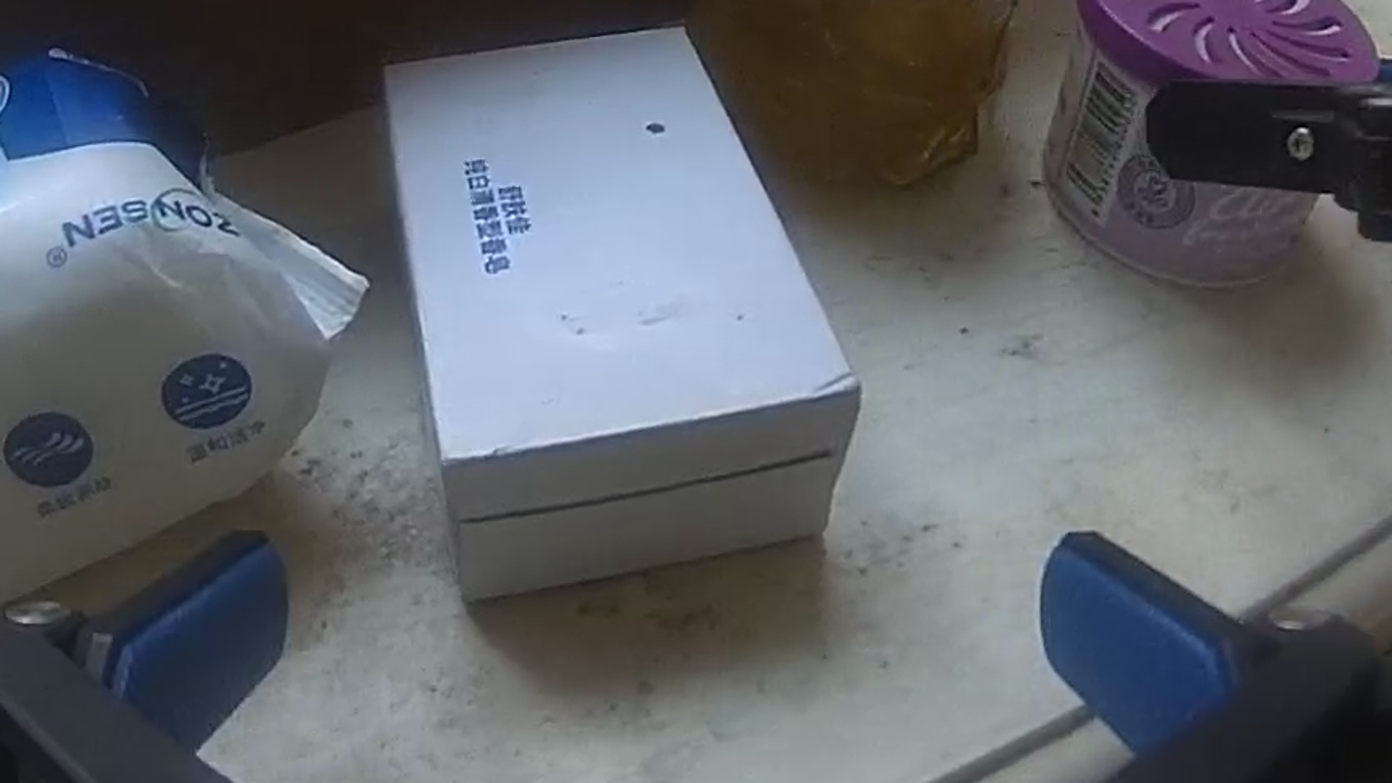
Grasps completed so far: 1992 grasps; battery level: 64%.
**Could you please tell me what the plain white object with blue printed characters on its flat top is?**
A cardboard box

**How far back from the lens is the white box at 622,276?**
197mm

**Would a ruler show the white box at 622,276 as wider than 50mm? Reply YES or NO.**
YES

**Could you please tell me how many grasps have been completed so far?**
So far, 1992 grasps have been completed.

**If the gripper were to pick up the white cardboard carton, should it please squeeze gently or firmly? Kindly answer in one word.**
Gently

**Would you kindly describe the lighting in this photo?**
Dim and uneven, with soft shadows

